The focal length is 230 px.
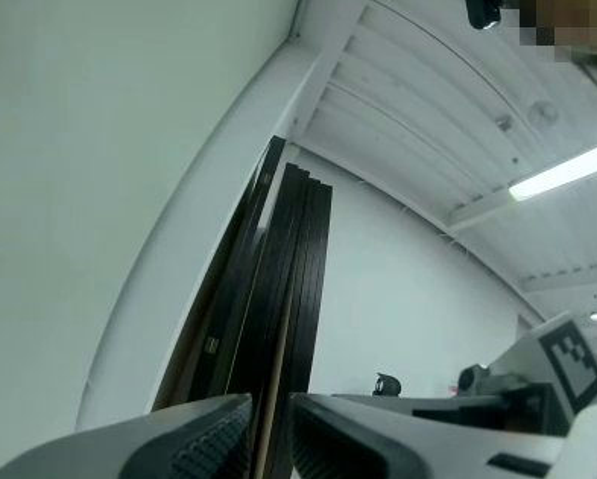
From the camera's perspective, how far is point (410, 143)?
191.6 centimetres

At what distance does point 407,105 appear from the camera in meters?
1.709

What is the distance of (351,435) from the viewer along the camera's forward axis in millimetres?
58

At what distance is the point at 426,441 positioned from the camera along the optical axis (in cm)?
4.8

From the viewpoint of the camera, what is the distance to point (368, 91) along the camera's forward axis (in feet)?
5.845

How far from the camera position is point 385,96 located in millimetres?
1747

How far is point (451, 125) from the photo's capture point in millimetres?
1620

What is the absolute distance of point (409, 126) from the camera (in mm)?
1824
